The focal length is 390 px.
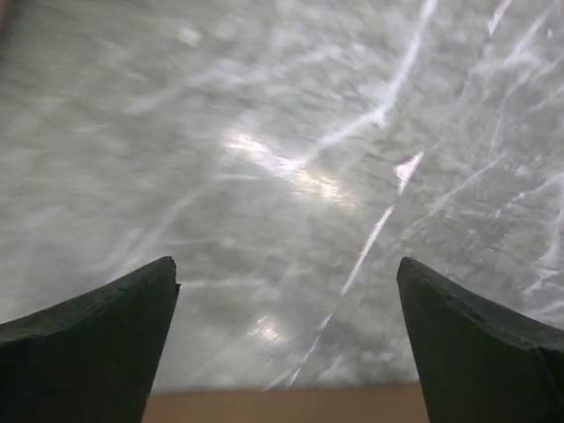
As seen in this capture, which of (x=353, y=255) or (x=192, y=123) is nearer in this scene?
(x=353, y=255)

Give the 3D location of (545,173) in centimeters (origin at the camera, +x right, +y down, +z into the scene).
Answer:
(15.1, -2.2, 21.4)

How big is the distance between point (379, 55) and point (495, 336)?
0.687 feet

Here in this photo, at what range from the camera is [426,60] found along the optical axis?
23.5cm

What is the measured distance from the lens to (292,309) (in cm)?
24.6

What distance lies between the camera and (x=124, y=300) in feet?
0.352

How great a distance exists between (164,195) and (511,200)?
221 mm

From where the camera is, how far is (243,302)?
0.254 metres

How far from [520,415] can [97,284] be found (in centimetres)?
28.0

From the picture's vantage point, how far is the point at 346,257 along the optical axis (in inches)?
9.42

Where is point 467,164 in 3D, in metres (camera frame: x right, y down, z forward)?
(0.110, -0.028, 0.225)

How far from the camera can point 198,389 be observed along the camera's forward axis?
258 millimetres

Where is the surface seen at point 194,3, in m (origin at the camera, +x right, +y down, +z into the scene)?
(-0.062, -0.147, 0.279)

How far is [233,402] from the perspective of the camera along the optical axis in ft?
0.774

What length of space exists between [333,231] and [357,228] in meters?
0.015

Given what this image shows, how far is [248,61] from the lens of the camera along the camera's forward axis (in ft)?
0.870

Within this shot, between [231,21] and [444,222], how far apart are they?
0.641ft

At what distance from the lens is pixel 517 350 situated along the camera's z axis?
6.5cm

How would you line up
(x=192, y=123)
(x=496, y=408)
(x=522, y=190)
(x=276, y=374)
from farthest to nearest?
(x=192, y=123), (x=276, y=374), (x=522, y=190), (x=496, y=408)

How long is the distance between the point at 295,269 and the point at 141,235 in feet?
0.368

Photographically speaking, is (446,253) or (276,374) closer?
(446,253)

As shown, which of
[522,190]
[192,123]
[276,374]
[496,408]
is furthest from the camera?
[192,123]

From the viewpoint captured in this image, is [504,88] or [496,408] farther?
[504,88]
